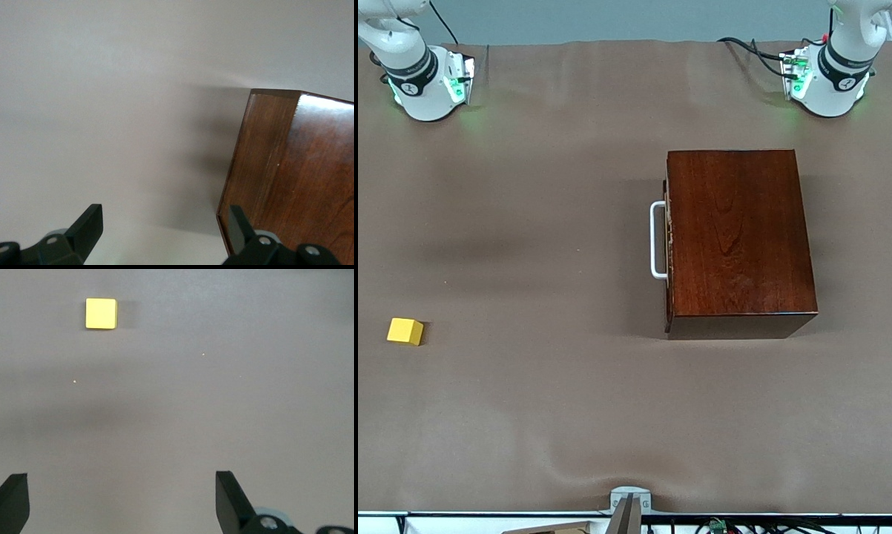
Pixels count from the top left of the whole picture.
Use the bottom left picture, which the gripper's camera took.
In the pointing direction, the distance still to close between the jaws and the block at pixel x=101, y=313 is 0.40 m.
Taken left-right from the claw, the block at pixel x=101, y=313 is located 0.06 m to the left.
